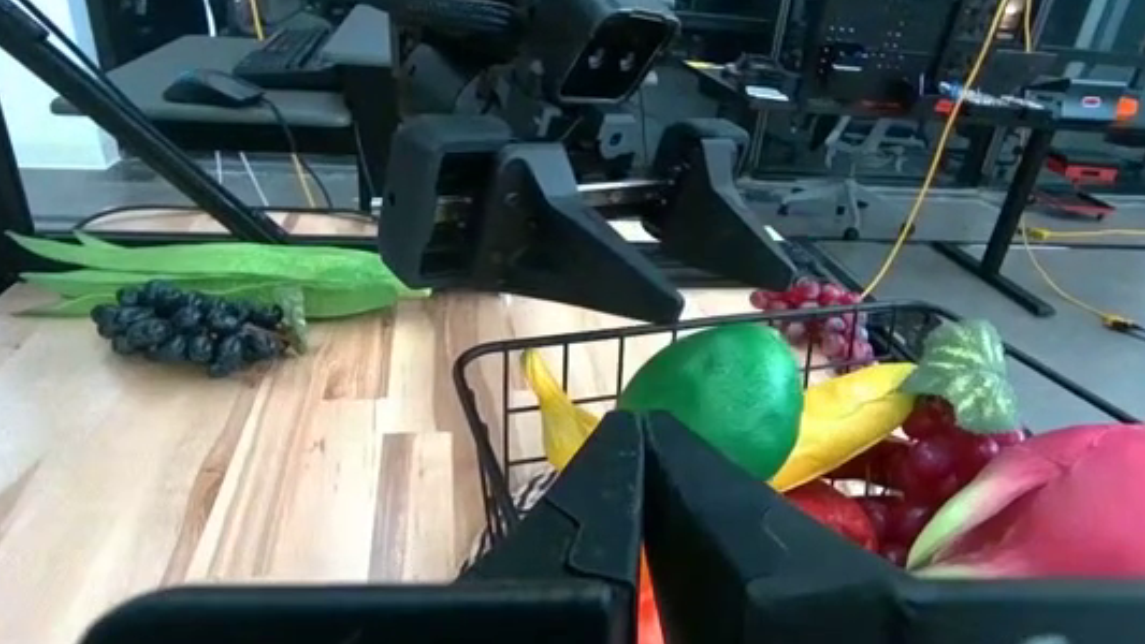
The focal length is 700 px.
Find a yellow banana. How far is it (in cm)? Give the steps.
Location: (856, 411)
Edge pixels: (820, 382), (856, 453)
Span in the image = sqrt((856 - 820)^2 + (453 - 382)^2) = 80 px
Real span: about 3.7 cm
Distance = focal length * real span / span in the image = 700 * 3.7 / 80 = 32.4 cm
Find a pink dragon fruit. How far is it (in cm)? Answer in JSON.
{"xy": [1109, 501], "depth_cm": 22.2}
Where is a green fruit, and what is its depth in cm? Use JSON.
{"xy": [722, 381], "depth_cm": 17.3}
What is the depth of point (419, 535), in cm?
37.7
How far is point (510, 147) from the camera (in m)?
0.230
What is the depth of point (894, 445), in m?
0.337
